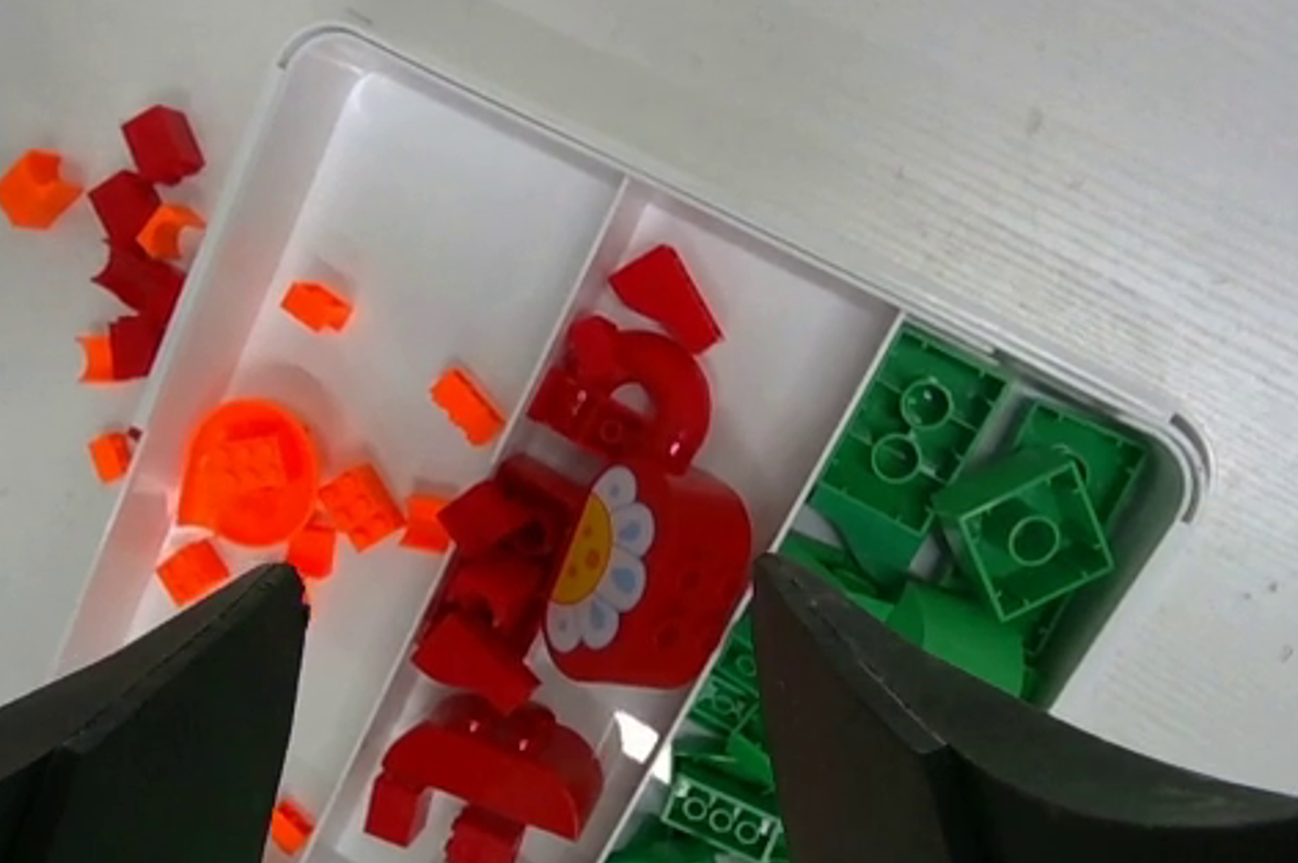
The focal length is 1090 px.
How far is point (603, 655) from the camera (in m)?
0.29
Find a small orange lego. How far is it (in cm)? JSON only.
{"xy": [457, 391], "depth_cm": 33.4}
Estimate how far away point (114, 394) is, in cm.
37.6
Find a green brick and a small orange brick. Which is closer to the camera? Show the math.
Green brick: at (1018, 518), depth ≈ 26.7 cm
Small orange brick: at (358, 504), depth ≈ 33.9 cm
Comparison: 26.7 < 33.9
Closer to the camera: green brick
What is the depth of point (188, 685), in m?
0.10
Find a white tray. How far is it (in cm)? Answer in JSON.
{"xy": [477, 226], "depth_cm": 33.3}
